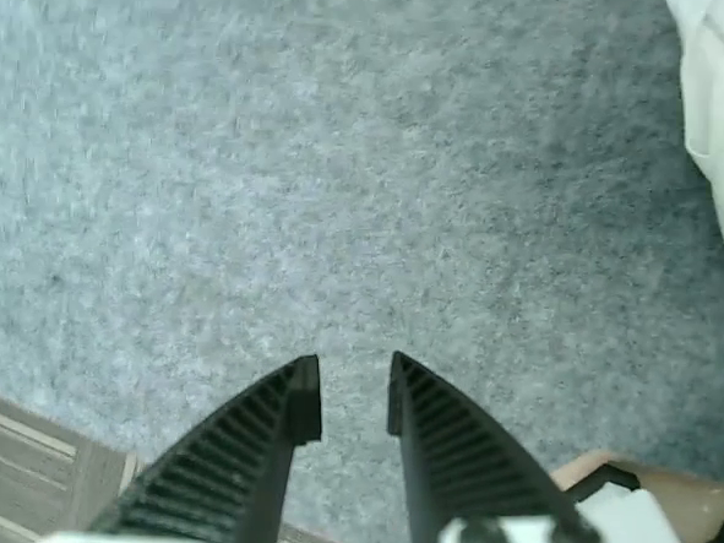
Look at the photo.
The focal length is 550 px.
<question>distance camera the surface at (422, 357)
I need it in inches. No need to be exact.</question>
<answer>10 in or so.</answer>
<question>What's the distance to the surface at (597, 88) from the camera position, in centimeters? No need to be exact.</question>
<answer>Close to 22 cm.</answer>
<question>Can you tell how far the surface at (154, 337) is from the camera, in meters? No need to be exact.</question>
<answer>About 0.28 m.</answer>
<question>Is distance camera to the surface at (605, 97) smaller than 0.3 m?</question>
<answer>Yes</answer>
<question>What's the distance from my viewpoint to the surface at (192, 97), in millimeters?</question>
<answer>Its depth is about 255 mm.</answer>
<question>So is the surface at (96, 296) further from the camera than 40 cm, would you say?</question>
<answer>No</answer>
